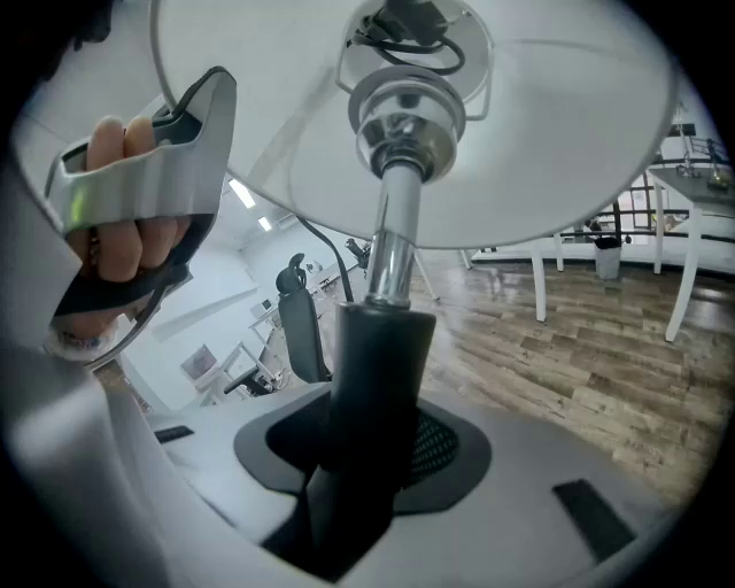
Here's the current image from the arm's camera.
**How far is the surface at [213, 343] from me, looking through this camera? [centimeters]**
~223.6 centimeters

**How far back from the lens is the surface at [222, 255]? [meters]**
~4.167 meters

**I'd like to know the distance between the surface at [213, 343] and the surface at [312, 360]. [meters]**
~2.821 meters

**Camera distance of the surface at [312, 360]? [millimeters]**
~716 millimeters

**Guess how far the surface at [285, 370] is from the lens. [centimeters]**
~231.9 centimeters

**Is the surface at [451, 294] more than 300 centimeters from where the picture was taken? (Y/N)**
N

